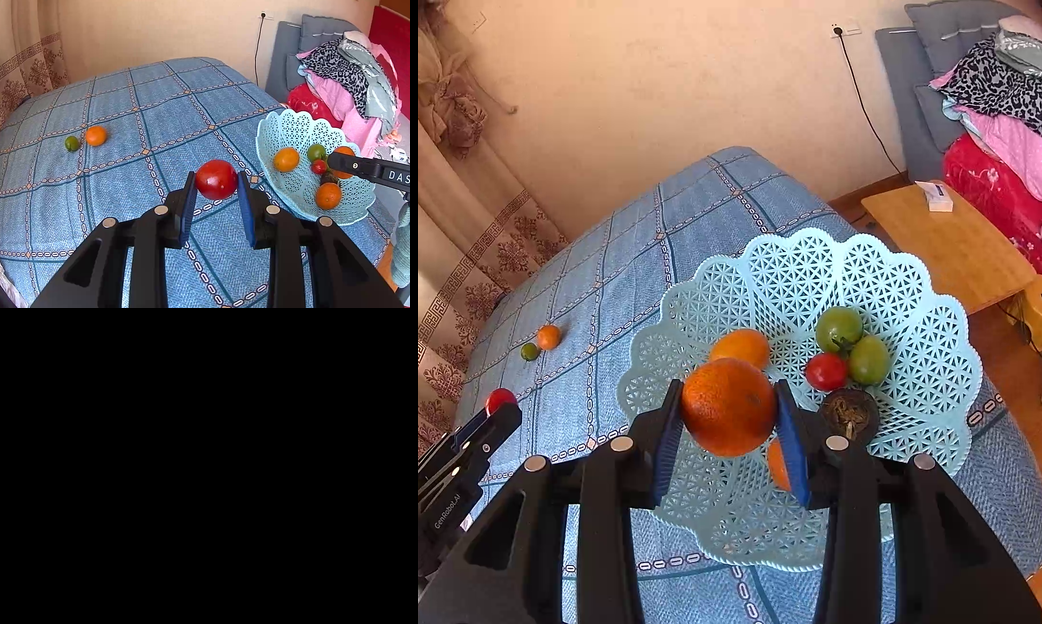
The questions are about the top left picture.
Question: Guess how far the mandarin at (x=96, y=135) is from the lens.
Answer: I'd say 10.0 in.

Question: Looking at this photo, is the red tomato at (x=217, y=179) or the blue checked bed at (x=161, y=102) farther from where the picture was taken?
Answer: The farther one is the blue checked bed.

Question: Distance of the lime-green fruit at (x=71, y=143) from the lens?
Answer: Estimated at 9.3 in.

Question: Jaw opening for the red tomato at (x=217, y=179)?
Answer: 1.0 in or so.

